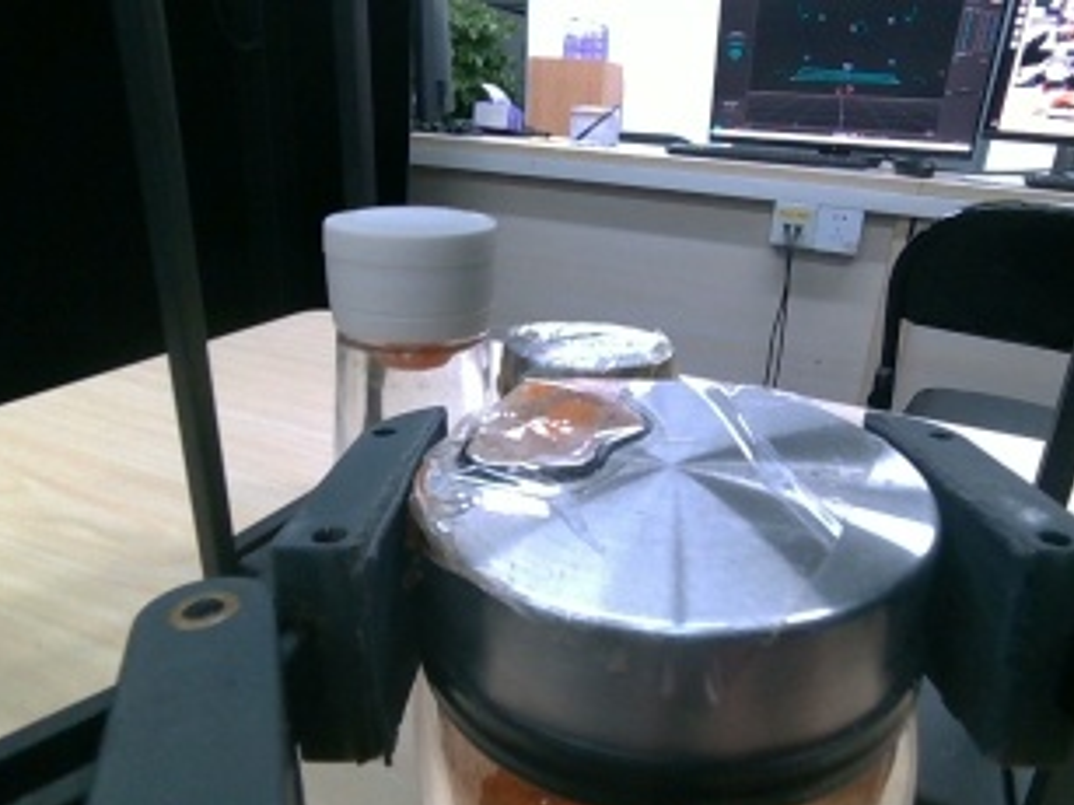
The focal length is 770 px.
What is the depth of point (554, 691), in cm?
6.6
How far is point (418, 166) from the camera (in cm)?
188.4
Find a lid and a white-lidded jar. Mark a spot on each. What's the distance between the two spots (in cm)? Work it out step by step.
Lid: pixel (683, 533), depth ≈ 7.3 cm
White-lidded jar: pixel (411, 253), depth ≈ 21.9 cm
Offset in the image plane ≈ 8.4 cm
Depth offset = 21.9 - 7.3 = 14.6 cm
Distance = √(offset in the image plane² + depth offset²) = √(8.4² + 14.6²) = 16.8 cm
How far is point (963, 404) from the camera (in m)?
1.28
